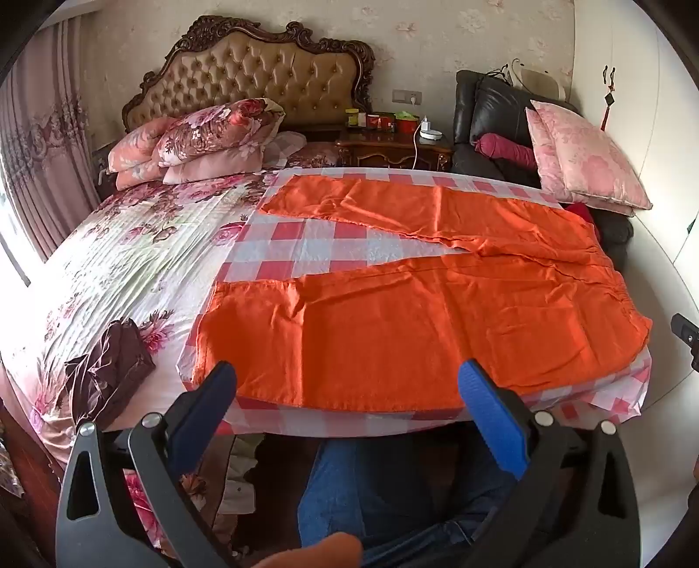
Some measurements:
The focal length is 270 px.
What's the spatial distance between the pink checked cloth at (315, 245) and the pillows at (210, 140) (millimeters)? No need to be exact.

1098

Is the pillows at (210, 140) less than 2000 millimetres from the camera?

yes

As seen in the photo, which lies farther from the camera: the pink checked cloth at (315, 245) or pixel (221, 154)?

pixel (221, 154)

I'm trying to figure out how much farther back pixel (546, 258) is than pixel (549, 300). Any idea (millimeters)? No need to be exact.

55

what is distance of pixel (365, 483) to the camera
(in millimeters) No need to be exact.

293

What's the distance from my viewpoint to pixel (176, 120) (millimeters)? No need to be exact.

1181

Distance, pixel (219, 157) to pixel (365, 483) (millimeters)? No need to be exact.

1434

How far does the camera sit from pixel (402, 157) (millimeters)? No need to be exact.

1185

